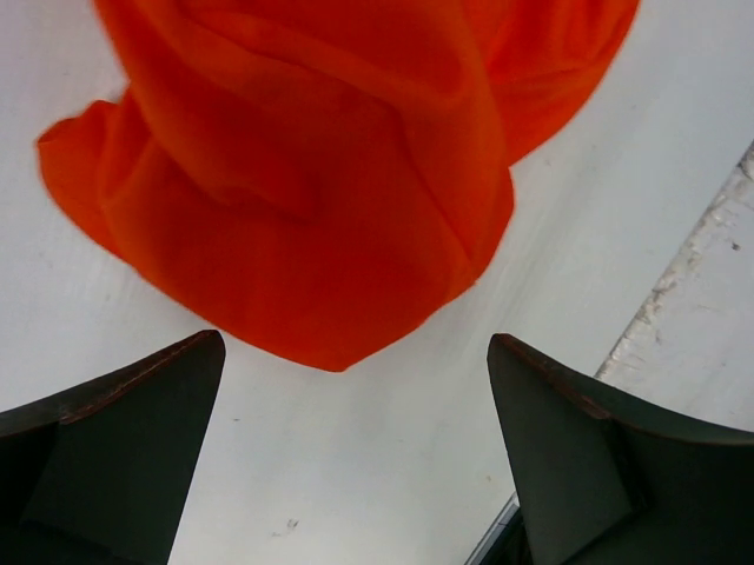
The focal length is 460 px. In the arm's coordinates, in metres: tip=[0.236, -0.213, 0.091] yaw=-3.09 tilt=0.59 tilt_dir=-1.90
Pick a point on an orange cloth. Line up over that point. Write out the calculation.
Orange cloth: at (297, 164)
Going straight down, the gripper lands at: (339, 308)
Offset right in the picture ≈ -0.014 m
Offset up in the picture ≈ 0.054 m
Picture right, in the arm's axes = (cos(yaw), sin(yaw)) = (cos(-3.09), sin(-3.09)) = (-0.999, -0.052)
Picture up, in the arm's axes = (-sin(yaw), cos(yaw)) = (0.052, -0.999)
Move = offset right · picture right + offset up · picture up = -0.014 · (-0.999, -0.052) + 0.054 · (0.052, -0.999) = (0.017, -0.053) m
Target = tip + move = (0.236, -0.213) + (0.017, -0.053) = (0.253, -0.266) m
Length of the move = √(0.017² + (-0.053)²) = 0.056 m
Lined up to begin with (within 0.02 m)? 0.056 ≥ 0.02, so no
